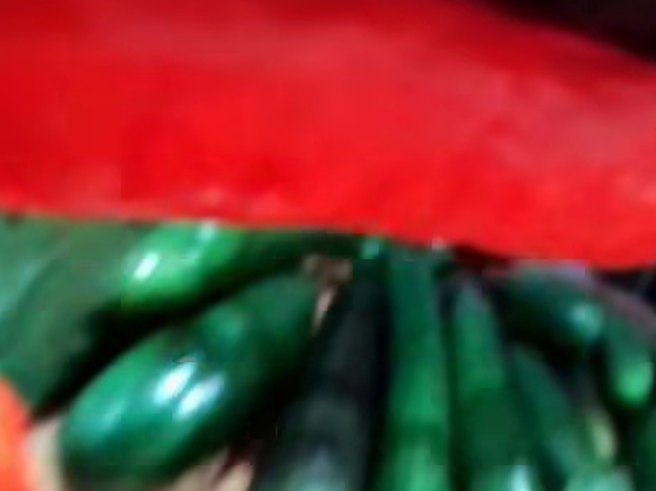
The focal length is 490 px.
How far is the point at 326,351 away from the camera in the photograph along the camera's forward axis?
0.547 ft

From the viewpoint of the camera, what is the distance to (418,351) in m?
0.178

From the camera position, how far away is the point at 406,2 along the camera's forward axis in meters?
0.102

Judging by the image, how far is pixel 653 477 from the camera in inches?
6.85

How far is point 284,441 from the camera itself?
13.7 centimetres
